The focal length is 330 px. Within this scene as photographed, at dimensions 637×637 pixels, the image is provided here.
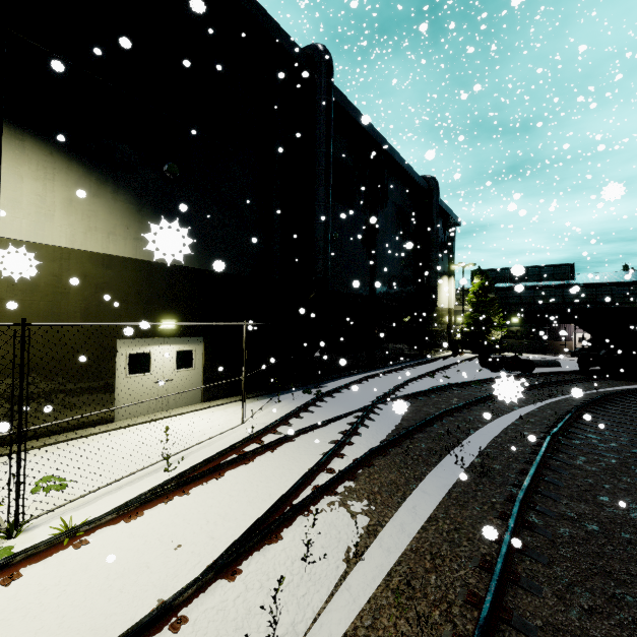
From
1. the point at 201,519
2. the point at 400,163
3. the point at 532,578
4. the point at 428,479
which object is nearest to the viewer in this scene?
the point at 532,578

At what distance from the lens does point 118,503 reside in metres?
5.35

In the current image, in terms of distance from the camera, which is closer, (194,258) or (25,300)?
(25,300)

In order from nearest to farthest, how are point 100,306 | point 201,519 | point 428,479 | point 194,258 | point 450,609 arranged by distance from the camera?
point 450,609 < point 201,519 < point 428,479 < point 100,306 < point 194,258

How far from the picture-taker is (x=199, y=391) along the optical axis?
1211cm

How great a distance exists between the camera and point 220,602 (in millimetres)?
3479

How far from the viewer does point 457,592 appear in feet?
12.3

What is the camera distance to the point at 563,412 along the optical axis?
38.4ft

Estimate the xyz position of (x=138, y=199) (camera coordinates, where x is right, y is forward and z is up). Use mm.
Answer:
(-5656, 10175, 3731)

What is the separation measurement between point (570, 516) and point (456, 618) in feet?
10.8

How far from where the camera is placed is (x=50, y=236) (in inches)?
331

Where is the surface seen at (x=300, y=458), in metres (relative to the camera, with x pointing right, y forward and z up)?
(-0.40, 7.20, -3.10)

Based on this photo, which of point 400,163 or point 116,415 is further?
point 400,163

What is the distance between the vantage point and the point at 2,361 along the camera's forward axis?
7.73 m

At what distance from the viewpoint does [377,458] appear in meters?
7.36

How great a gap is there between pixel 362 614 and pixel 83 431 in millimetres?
8756

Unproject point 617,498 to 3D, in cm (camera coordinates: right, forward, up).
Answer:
(543, 596, -327)

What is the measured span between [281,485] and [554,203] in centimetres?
1088

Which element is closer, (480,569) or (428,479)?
(480,569)

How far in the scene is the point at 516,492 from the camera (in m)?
6.05

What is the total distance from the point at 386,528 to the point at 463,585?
143 centimetres

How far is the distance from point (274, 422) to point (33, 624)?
5972mm

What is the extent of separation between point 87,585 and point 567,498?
7451 millimetres
